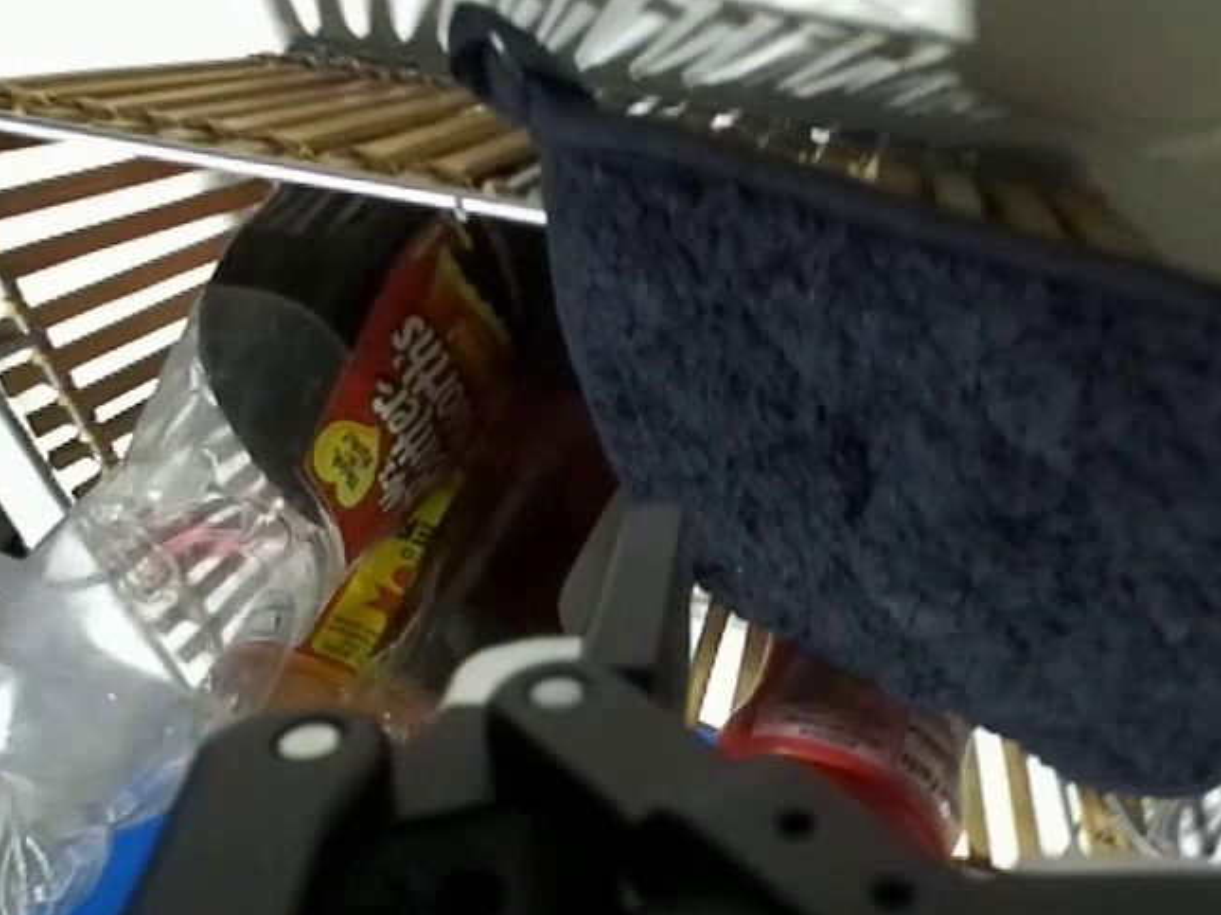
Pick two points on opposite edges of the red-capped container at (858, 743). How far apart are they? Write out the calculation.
Physical size: about 6.2 cm
Opposite edges: (751, 692), (958, 794)
Size in pixels = sqrt((958 - 751)^2 + (794 - 692)^2) = 231 px
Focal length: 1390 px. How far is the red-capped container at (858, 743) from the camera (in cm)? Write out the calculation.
Distance from the camera = focal length * physical size / size in pixels = 1390 * 6.2 / 231 = 37.3 cm
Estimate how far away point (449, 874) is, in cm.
11.3
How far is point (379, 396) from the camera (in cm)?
34.9
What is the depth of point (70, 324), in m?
0.396
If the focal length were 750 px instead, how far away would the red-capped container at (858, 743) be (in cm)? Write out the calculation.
Distance from the camera = focal length * physical size / size in pixels = 750 * 6.2 / 231 = 20.1 cm
